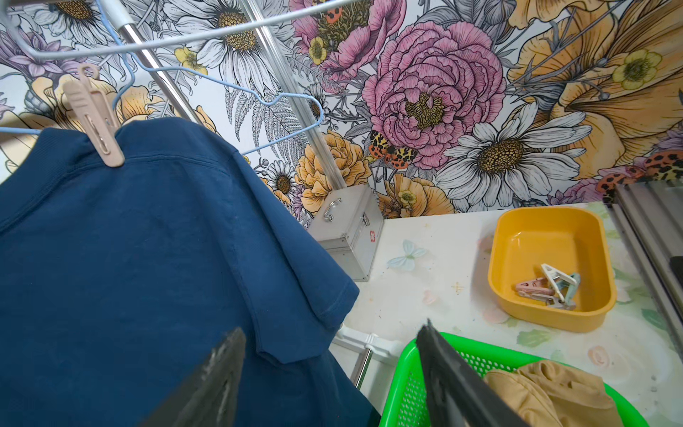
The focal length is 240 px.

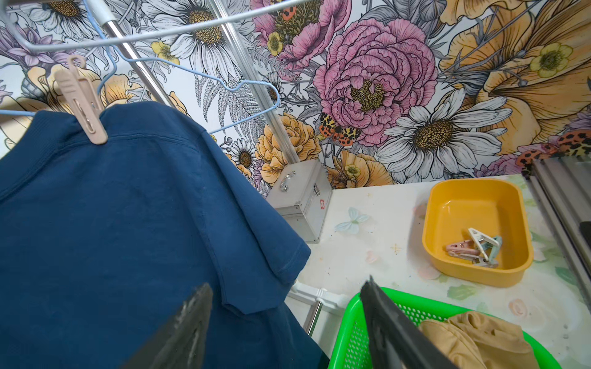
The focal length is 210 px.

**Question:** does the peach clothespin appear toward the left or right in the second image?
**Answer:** left

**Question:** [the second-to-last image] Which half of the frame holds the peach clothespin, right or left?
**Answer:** left

